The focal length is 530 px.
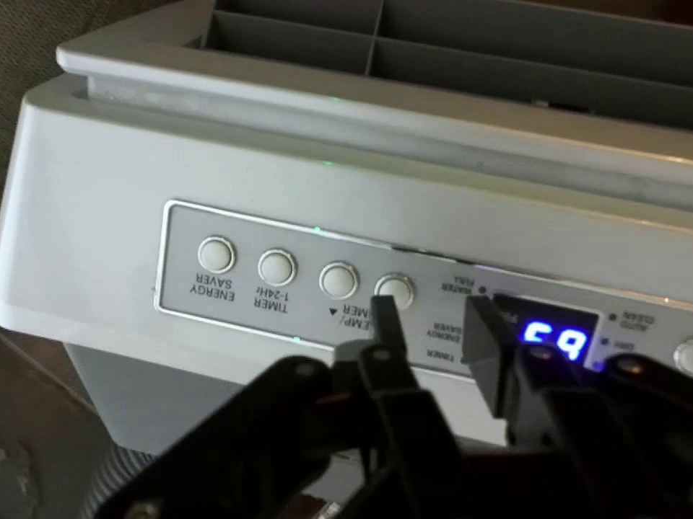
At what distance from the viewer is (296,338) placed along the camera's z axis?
0.719 feet

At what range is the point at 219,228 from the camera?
214 mm

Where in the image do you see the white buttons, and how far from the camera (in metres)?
(338, 280), 0.211 metres

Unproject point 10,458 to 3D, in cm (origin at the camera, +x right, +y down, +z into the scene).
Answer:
(-73.2, 43.5, 113.8)

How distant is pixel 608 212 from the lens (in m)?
0.195

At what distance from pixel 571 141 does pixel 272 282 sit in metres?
0.127

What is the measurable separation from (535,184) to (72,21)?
0.306m

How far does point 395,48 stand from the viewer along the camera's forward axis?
247 mm

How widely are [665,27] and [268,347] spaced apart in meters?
0.221

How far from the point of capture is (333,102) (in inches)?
8.11

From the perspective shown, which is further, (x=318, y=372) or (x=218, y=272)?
(x=218, y=272)

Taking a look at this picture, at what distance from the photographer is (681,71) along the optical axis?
24.1 cm

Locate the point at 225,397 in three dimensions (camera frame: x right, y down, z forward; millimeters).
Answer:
(-62, 71, 269)

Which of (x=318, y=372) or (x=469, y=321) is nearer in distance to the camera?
(x=318, y=372)

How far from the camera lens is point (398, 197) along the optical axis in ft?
0.665

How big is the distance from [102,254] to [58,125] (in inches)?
2.20

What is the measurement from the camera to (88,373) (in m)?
0.285

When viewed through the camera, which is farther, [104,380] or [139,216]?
[104,380]
